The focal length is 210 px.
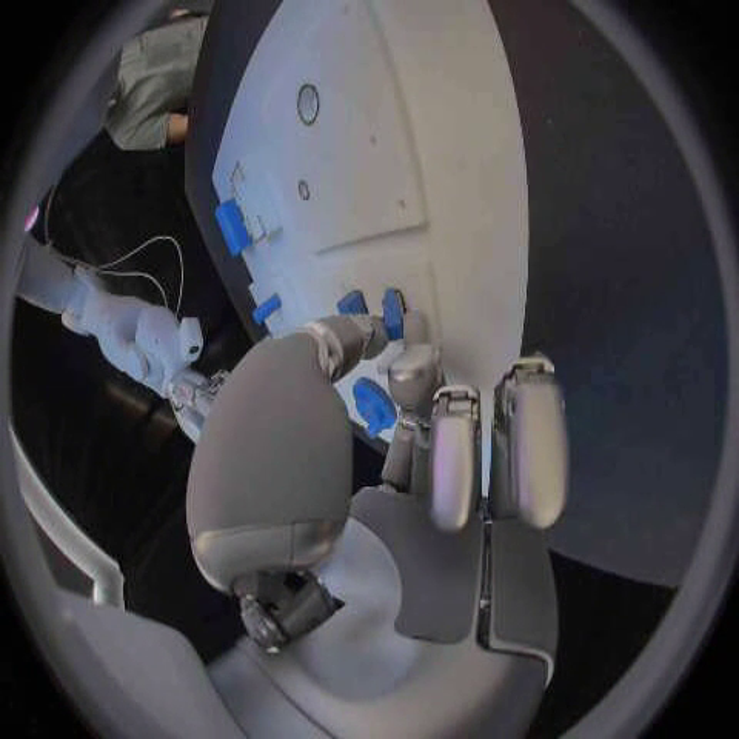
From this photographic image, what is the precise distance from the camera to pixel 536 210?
0.064 metres

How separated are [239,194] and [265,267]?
0.089 meters

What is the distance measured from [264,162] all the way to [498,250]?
191mm

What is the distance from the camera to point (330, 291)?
7.14 inches

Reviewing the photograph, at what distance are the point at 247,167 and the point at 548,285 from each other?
0.243m

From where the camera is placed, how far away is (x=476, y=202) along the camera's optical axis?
7.9 centimetres

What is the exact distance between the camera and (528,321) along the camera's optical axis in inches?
3.64

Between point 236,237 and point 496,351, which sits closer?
point 496,351

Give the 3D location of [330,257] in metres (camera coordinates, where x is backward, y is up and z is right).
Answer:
(-0.162, 0.075, -0.036)

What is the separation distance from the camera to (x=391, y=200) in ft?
0.321

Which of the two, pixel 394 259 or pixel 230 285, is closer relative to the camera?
pixel 394 259

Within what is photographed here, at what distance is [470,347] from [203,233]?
0.622 metres

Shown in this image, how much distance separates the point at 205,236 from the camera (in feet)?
1.281

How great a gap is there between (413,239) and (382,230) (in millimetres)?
18

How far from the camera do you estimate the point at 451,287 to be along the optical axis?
0.369ft

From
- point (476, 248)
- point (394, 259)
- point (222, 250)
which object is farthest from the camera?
point (222, 250)

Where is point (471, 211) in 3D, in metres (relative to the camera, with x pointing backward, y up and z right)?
(-0.083, 0.061, 0.047)

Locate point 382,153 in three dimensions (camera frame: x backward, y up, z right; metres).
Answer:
(-0.085, 0.090, 0.005)

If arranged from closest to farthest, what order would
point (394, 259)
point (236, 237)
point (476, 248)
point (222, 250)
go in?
point (476, 248) → point (394, 259) → point (236, 237) → point (222, 250)

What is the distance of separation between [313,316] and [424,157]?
17.6cm

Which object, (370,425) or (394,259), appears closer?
(394,259)

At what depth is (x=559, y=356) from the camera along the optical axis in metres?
0.089

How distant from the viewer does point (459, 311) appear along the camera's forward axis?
11.8 cm
